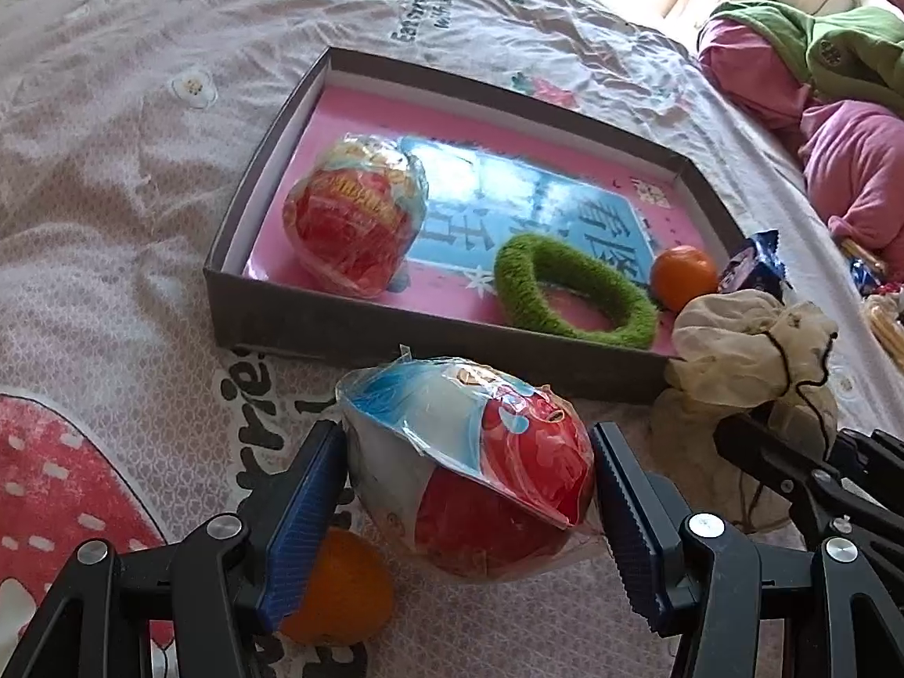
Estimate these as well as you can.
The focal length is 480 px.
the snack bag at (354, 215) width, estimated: 1.9 in
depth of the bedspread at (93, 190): 6.9 in
